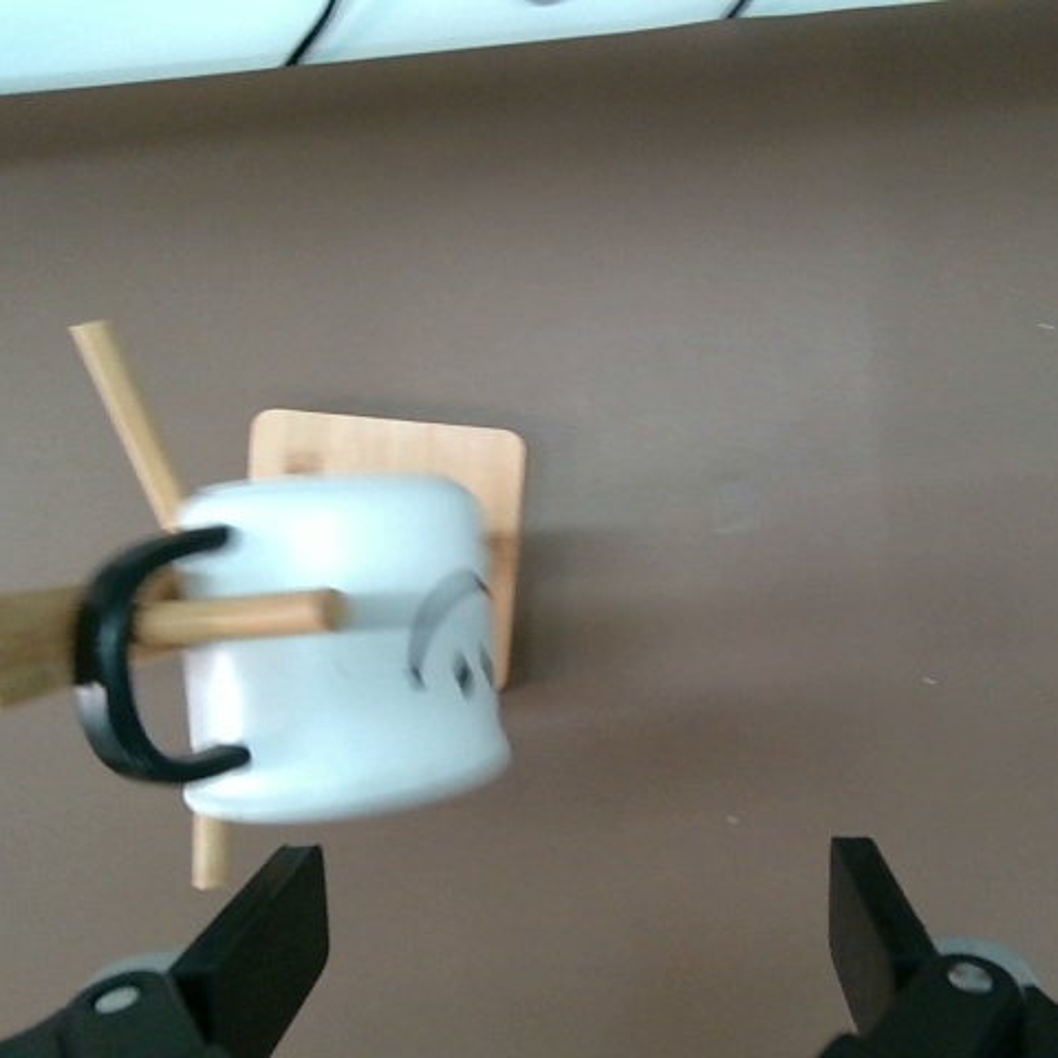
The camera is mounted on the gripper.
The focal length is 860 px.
Would cropping away the left half of this picture keep the cup in view?
Answer:
No.
Suppose a fan blew on the handle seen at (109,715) from the side that faces the centre of the picture. Which way would it get pushed, right or left?
Answer:
Left.
After img = np.flipud(img), which side of the handle is the cup on, left or right?
Answer:
Right.
